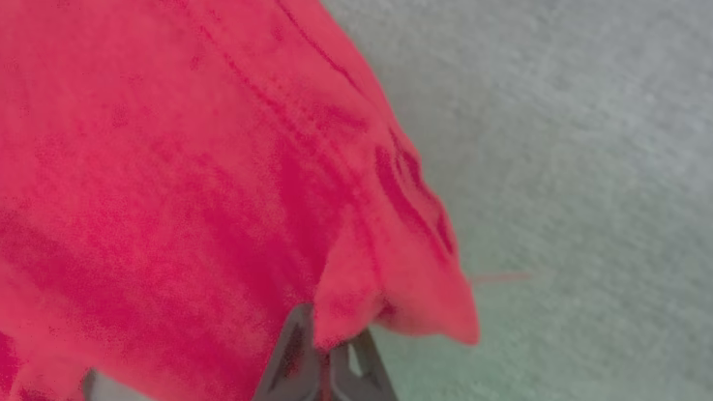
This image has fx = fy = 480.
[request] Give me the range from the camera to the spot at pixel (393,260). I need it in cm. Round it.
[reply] 10 cm
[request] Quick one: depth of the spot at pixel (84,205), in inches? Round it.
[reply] 4 in
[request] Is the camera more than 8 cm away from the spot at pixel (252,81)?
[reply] Yes
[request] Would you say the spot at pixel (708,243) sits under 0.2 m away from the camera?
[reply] Yes
